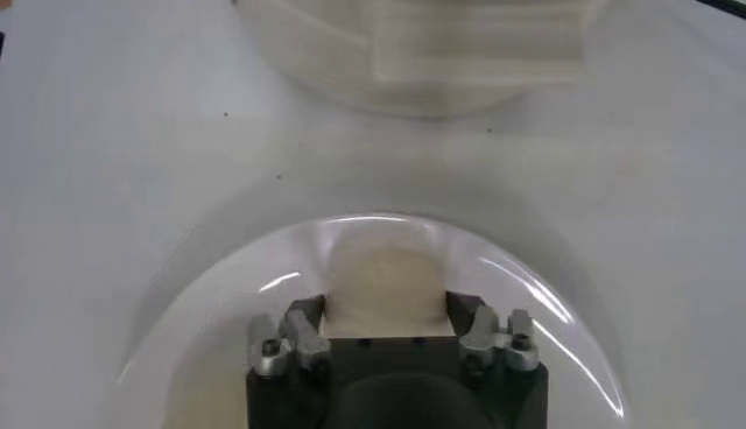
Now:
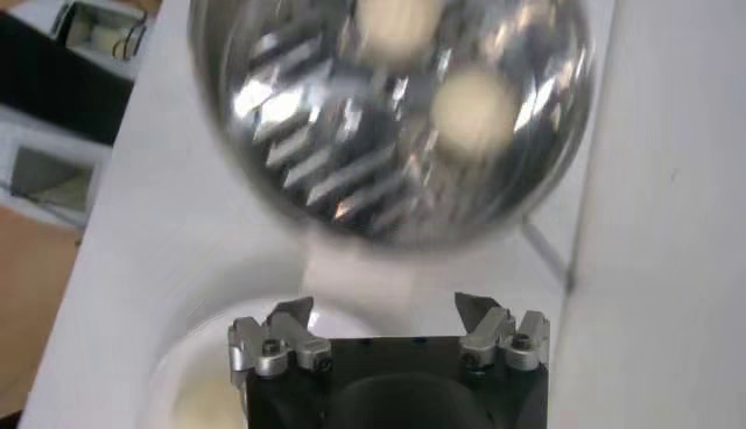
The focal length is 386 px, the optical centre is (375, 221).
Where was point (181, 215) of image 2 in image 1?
[130, 129]
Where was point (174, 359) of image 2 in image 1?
[148, 366]
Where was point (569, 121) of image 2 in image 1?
out of view
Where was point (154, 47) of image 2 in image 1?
out of view
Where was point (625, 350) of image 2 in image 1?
out of view
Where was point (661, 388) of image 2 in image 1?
out of view
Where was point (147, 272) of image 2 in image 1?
[89, 230]
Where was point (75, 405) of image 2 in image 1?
out of view
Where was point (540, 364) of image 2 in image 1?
on the gripper
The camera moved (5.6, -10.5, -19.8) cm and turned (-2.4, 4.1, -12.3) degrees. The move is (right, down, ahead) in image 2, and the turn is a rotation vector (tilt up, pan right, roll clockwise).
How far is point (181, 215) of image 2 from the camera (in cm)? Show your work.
Same point in image 1: (130, 129)
Lens distortion: small
Without the rotation = (130, 129) rotated by (2.4, -4.1, 12.3) degrees = (115, 50)
Parallax in y = 50 − 215 = -165 px
Pixels from centre = 50 − 221 = -171 px
Depth = (focal length × move down − pixels from centre × move ahead) / parallax = (386 × (-10.5) − (-171) × (-19.8)) / (-165) = (-4053 − 3385.8) / (-165) = -7438.8 / (-165) = 45.1 cm
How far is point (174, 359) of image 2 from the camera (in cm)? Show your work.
Same point in image 1: (148, 366)
Lens distortion: small
Without the rotation = (148, 366) rotated by (2.4, -4.1, 12.3) degrees = (87, 298)
Parallax in x = 87 − 174 = -87 px
Pixels from centre = 87 − 375 = -288 px
Depth = (focal length × move right − pixels from centre × move ahead) / parallax = (386 × 5.6 − (-288) × (-19.8)) / (-87) = (2161.6 − 5702.4) / (-87) = -3540.8 / (-87) = 40.7 cm
